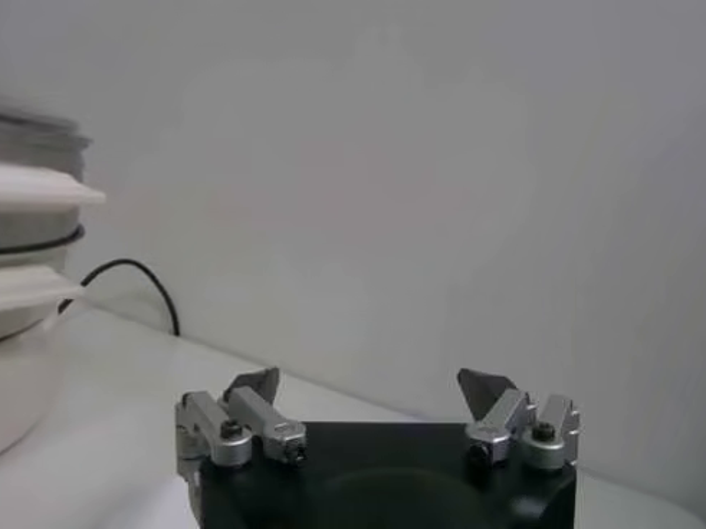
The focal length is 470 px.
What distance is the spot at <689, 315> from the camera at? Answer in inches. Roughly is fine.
17 in
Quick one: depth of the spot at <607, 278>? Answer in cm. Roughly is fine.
46 cm
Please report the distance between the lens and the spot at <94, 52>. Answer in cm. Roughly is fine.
61 cm
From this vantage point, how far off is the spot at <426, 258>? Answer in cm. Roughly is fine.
51 cm
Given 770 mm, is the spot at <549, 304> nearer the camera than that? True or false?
true
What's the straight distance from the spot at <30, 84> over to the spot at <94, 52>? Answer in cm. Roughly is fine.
12 cm
